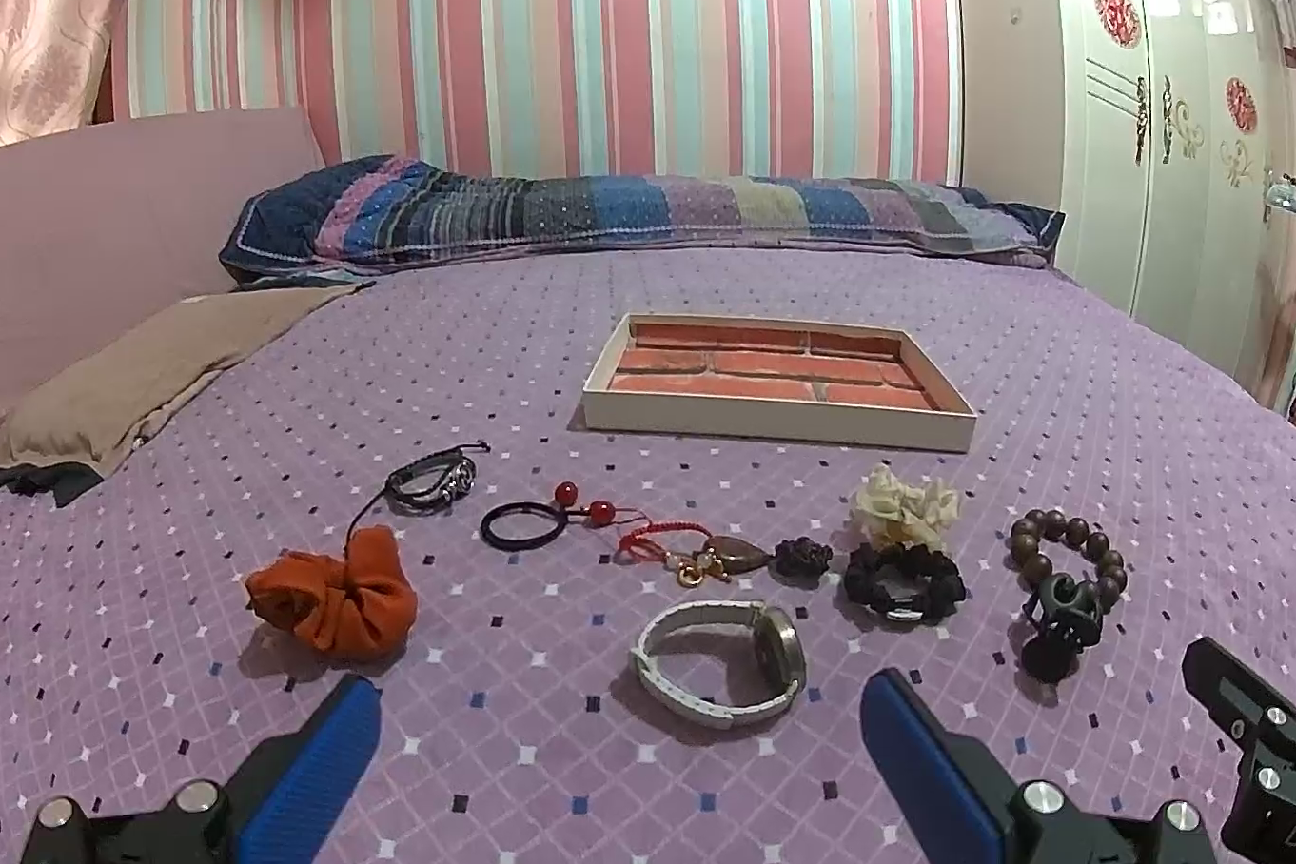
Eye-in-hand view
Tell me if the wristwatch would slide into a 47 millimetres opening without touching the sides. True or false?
False
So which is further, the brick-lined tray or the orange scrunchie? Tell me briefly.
the brick-lined tray
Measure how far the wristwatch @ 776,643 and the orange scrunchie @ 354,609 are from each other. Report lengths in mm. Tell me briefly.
Looks like 201 millimetres.
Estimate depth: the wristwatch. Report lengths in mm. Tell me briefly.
Roughly 246 millimetres.
